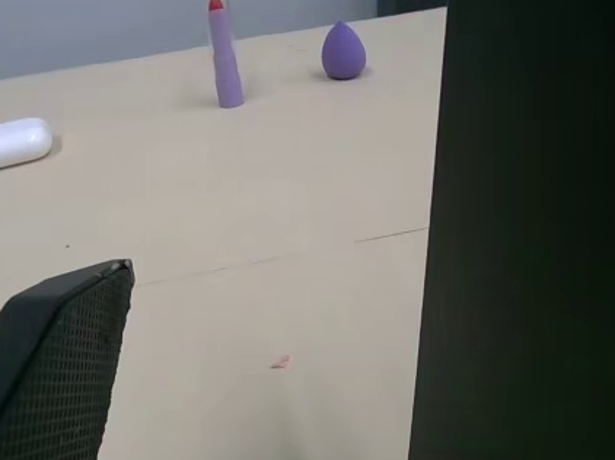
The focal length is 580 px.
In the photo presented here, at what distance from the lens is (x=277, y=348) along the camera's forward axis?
202 mm

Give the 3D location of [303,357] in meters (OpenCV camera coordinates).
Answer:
(-0.002, 0.044, 0.197)

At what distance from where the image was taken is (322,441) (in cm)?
16.8

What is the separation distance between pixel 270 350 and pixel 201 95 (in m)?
0.296

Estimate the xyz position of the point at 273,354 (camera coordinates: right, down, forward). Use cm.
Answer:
(-1.2, 4.3, 20.0)

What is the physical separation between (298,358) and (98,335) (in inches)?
4.63

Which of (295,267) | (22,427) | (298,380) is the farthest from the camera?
(295,267)

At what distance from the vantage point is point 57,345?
71mm

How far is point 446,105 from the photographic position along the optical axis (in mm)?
94

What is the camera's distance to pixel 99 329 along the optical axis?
0.284ft

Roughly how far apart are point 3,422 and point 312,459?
0.389 feet

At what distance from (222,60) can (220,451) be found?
11.99 inches

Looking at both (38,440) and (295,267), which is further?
(295,267)

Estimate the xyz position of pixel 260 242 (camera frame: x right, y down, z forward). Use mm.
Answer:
(-23, 6, 264)

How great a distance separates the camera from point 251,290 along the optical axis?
234mm

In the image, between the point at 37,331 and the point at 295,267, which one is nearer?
the point at 37,331

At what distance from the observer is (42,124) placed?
38.8cm

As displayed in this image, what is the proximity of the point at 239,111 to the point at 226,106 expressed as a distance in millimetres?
14

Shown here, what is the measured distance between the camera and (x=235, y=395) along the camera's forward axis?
0.604 feet

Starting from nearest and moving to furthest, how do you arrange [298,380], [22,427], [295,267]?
[22,427] → [298,380] → [295,267]

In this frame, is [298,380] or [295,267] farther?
[295,267]

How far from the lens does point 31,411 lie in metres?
0.064

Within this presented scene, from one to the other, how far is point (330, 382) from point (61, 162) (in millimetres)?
267
